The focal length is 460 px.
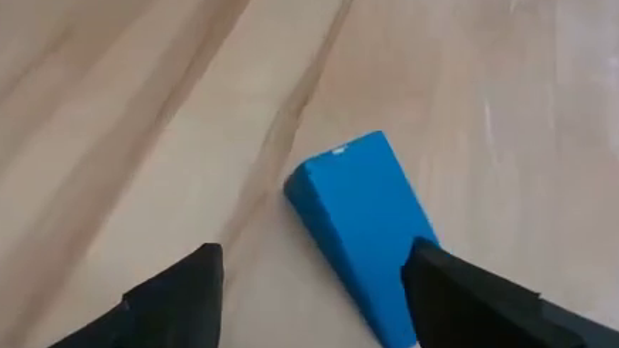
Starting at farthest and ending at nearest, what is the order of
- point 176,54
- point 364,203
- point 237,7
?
point 237,7, point 176,54, point 364,203

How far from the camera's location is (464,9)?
23.5 centimetres

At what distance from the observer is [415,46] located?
0.21 meters

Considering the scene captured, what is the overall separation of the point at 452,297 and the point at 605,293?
9.1 centimetres

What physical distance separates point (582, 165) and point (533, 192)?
2.6 centimetres

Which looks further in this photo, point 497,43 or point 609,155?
point 497,43

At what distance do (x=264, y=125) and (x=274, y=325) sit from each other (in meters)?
0.08

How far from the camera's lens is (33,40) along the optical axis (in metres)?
0.20

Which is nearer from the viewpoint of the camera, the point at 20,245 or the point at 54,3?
the point at 20,245

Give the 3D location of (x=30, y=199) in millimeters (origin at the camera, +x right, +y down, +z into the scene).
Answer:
(-95, 9, 149)

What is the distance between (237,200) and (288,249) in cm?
2.5

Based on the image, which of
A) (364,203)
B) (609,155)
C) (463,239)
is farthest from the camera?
(609,155)

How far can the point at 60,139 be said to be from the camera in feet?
0.54

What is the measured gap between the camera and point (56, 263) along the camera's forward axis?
0.14 m

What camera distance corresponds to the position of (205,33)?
0.21m

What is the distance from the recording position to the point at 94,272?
0.443ft

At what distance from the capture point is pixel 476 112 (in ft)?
0.62

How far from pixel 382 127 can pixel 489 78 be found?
5.7 centimetres

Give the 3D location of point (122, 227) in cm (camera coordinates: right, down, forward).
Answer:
(-6.1, 1.8, 14.5)

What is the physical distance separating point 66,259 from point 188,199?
42 mm

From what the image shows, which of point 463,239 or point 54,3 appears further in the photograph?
point 54,3

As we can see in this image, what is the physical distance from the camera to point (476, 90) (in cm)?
19.8

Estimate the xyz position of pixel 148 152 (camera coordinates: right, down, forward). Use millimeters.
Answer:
(-60, -8, 165)
